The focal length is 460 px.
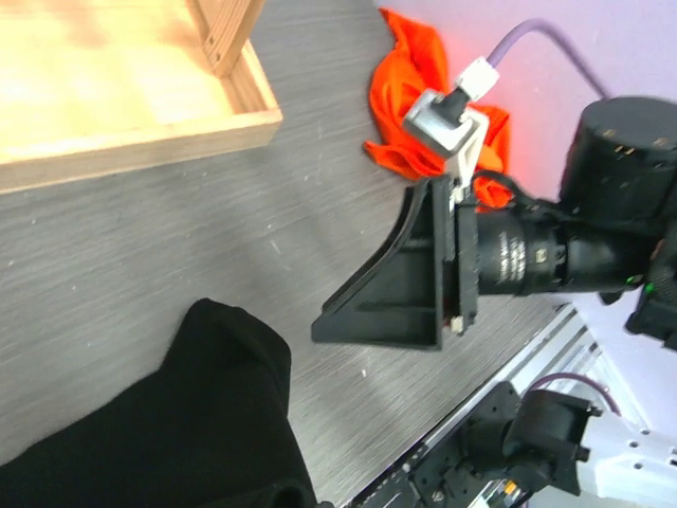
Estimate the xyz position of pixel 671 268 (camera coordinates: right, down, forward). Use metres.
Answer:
(0.182, 0.008, 0.261)

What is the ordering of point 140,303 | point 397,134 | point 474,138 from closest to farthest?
1. point 474,138
2. point 140,303
3. point 397,134

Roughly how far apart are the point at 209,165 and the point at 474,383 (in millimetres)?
423

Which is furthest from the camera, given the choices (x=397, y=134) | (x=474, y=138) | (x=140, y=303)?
(x=397, y=134)

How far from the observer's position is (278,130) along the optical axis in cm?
46.5

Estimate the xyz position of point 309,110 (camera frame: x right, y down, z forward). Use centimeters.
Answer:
(-3.2, -15.2, 48.4)

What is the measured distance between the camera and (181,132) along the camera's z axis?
39.0cm

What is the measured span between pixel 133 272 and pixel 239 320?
10.4 centimetres

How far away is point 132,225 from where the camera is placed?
39.4 cm

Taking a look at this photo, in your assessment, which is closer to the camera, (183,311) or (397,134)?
(183,311)

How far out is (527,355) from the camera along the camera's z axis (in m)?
0.638

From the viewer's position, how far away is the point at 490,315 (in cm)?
61.5

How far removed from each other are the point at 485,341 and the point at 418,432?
149mm

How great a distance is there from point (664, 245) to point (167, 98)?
1.287 ft

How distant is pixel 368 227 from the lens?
1.706ft

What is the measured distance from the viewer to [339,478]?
49.6 centimetres

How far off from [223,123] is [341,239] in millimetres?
175

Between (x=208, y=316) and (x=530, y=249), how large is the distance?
277 millimetres

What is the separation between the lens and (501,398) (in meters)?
0.598

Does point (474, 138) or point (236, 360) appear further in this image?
point (236, 360)

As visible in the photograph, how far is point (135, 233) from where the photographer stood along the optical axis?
0.395 meters

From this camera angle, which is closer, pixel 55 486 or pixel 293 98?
pixel 55 486

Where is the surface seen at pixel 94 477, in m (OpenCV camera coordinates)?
(-0.187, 0.172, 0.335)
